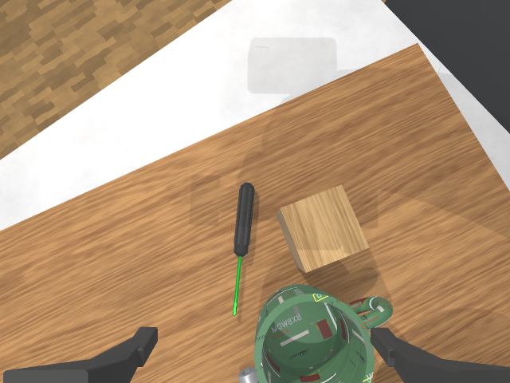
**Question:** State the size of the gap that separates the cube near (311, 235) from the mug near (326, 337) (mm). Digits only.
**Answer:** 12

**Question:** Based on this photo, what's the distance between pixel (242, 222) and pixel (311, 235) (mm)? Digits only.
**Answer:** 63

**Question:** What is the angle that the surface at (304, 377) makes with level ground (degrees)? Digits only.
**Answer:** 86

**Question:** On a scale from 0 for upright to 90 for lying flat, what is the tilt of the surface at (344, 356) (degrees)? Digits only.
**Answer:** 3

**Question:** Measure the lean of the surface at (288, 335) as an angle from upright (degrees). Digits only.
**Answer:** 90

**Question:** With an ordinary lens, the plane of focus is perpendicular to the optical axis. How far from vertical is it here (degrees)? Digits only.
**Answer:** 81

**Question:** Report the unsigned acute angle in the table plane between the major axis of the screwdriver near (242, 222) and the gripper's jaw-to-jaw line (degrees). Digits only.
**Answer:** 85

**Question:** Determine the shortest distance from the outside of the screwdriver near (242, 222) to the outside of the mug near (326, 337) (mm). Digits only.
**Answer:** 18

